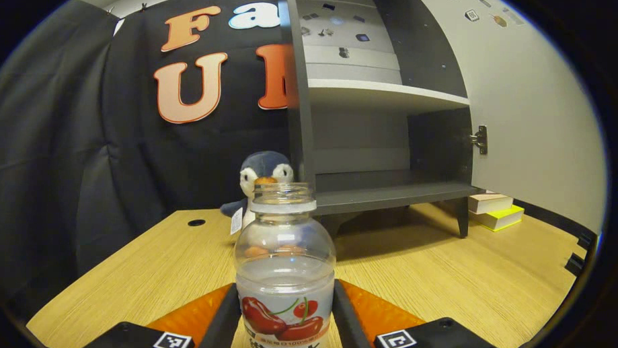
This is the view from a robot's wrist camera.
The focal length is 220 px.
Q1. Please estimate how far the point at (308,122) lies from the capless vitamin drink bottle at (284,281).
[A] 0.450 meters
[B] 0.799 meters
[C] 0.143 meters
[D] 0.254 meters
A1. D

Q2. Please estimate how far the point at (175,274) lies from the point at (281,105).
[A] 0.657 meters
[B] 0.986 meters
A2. A

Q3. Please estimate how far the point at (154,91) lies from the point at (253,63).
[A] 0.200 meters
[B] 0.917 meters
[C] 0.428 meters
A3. C

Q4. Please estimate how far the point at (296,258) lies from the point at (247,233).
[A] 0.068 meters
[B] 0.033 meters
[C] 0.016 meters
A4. B

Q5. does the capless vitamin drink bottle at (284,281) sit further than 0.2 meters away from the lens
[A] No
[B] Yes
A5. A

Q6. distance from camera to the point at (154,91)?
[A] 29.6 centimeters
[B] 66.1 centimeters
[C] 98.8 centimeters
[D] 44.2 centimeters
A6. B

